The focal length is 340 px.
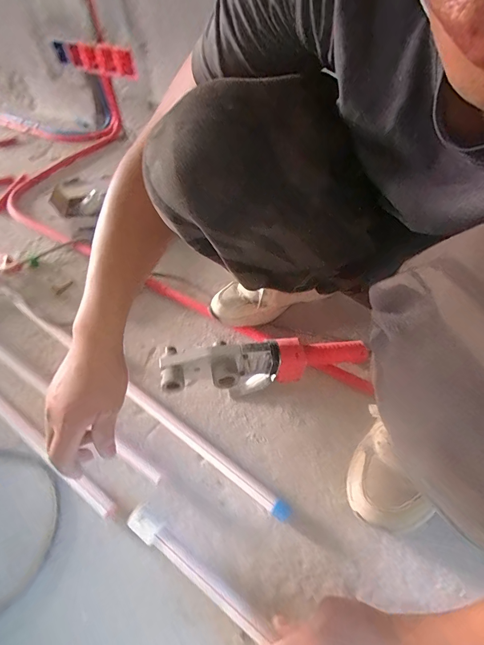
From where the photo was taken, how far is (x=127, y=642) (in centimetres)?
37.1

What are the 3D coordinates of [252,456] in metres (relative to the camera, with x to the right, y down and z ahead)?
(0.015, 0.198, 0.497)

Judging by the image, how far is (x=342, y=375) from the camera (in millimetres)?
569

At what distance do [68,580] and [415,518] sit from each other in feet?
1.39

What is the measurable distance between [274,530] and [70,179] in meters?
1.17

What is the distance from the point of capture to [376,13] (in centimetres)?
20.6

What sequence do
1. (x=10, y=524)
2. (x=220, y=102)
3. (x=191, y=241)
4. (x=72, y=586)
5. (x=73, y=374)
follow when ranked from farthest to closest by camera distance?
(x=10, y=524)
(x=72, y=586)
(x=73, y=374)
(x=191, y=241)
(x=220, y=102)

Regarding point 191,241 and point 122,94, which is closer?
point 191,241

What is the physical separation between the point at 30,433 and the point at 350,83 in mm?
598

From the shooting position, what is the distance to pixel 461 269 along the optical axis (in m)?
0.12

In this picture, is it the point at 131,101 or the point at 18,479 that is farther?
the point at 131,101

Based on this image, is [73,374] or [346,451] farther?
[346,451]

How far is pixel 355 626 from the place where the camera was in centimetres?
30.5

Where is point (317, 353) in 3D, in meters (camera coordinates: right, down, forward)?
(0.129, 0.054, 0.574)

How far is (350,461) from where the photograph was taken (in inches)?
19.22

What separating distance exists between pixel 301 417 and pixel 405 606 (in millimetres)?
248

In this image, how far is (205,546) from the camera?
41.7cm

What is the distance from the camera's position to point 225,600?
35.5 centimetres

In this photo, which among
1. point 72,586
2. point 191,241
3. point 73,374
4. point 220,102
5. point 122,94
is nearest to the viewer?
point 220,102

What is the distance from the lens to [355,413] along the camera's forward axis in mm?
531

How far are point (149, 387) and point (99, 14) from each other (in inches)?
46.69

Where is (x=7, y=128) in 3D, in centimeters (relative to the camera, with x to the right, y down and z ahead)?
(-104.0, -86.2, 149.0)

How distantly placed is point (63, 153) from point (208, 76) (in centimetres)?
127.1
